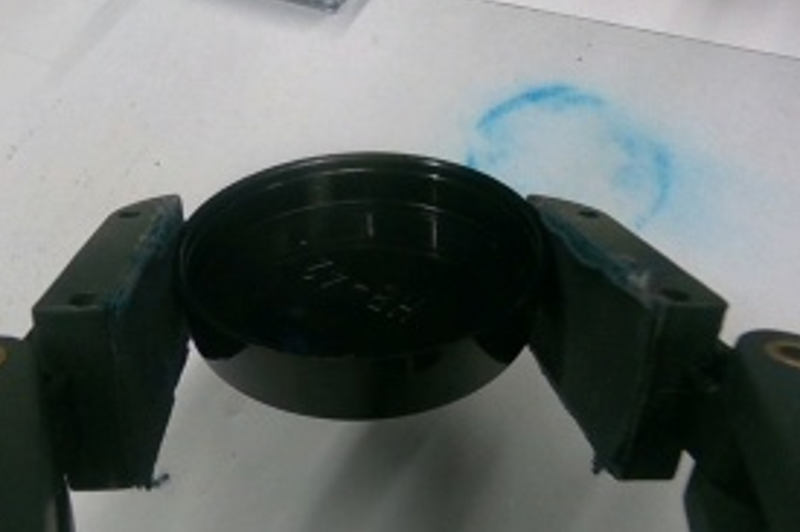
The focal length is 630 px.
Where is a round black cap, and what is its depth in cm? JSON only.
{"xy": [359, 277], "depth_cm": 9.5}
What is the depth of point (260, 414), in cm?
14.3
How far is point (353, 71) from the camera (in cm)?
18.2
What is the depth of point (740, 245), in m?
0.13
